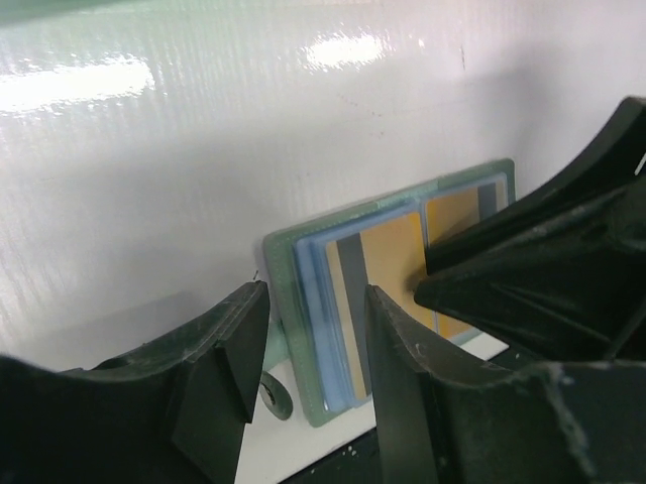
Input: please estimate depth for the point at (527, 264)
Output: 15.5 centimeters.
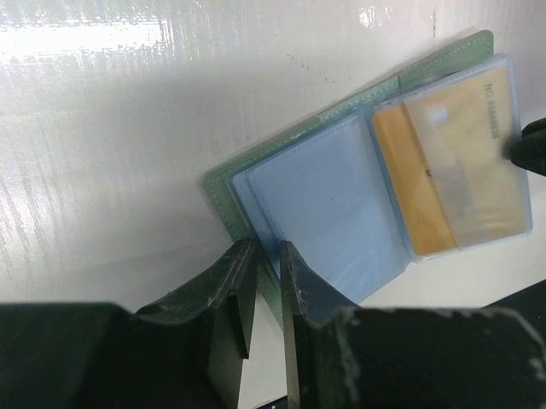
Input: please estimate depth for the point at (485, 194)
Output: 15.7 centimeters.
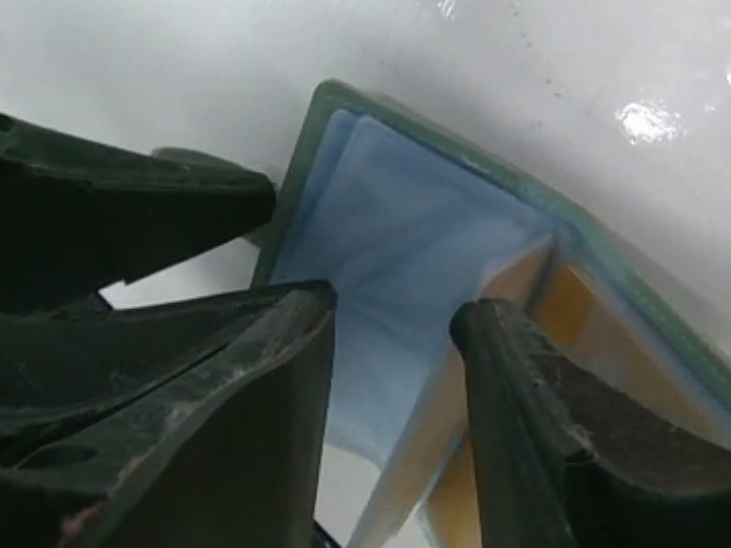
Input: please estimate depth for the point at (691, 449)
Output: 7.3 centimeters.
